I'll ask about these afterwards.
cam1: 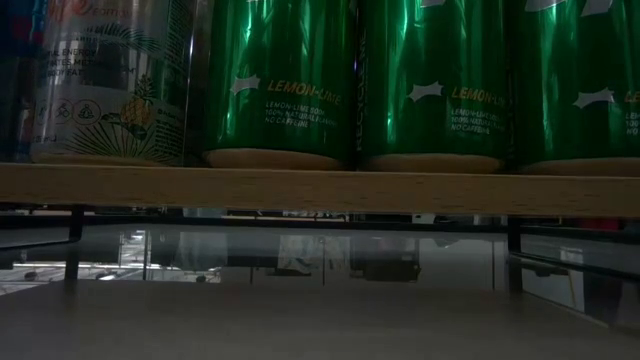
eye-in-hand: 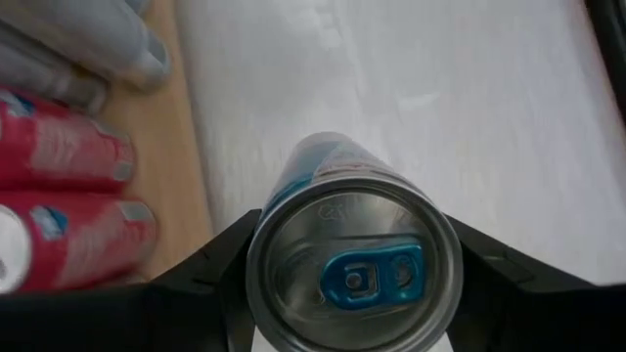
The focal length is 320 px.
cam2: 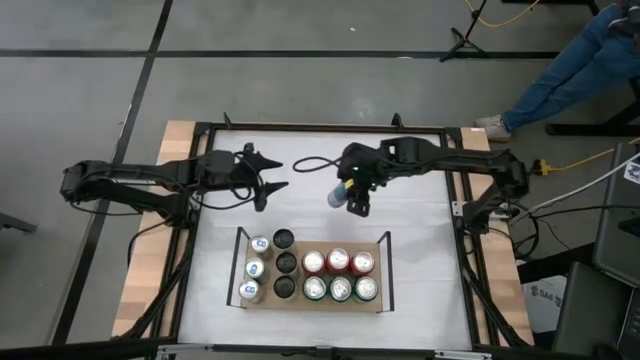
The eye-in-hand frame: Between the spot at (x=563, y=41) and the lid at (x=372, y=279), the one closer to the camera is the lid at (x=372, y=279).
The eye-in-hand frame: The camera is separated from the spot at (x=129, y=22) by 22.2cm.
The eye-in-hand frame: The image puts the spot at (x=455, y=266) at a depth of 7.4cm.
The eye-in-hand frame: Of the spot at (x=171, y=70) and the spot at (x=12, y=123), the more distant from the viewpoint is the spot at (x=171, y=70).
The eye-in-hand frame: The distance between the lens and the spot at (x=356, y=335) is 7.5cm.
